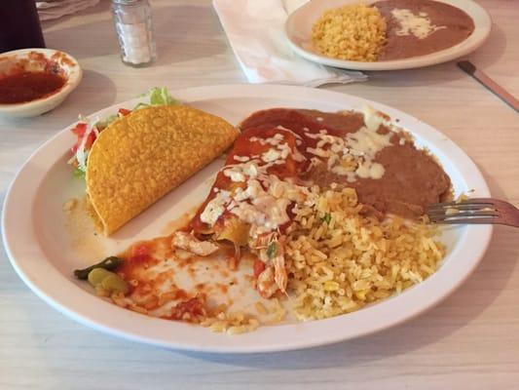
What's the camera's distance to the shredded lettuce at (102, 124) (cm)? The shredded lettuce at (102, 124) has a depth from the camera of 71.3 cm.
Depth estimate for the green chili pepper at (101, 264), please. (Unit: cm) The camera sees the green chili pepper at (101, 264) at a depth of 61.2 cm.
Estimate how far the refried beans at (396, 161) lies from the yellow corn taco shell at (150, 158) in the physical scene. (Unit: cm) The Euclidean distance from the yellow corn taco shell at (150, 158) to the refried beans at (396, 161) measures 18.8 cm.
Give me the depth of the yellow corn taco shell. (Unit: cm) The depth of the yellow corn taco shell is 68.5 cm.
Please determine how far apart pixel (372, 182) and the metal fork at (474, 212) are. (Unit: cm) As the crow flies, pixel (372, 182) to the metal fork at (474, 212) is 8.5 cm.
Say the depth of the melted white cheese at (414, 23). (Unit: cm) Looking through the camera, the melted white cheese at (414, 23) is about 85.9 cm away.
depth of the metal fork
(Unit: cm) The range from the camera to the metal fork is 61.3 cm.
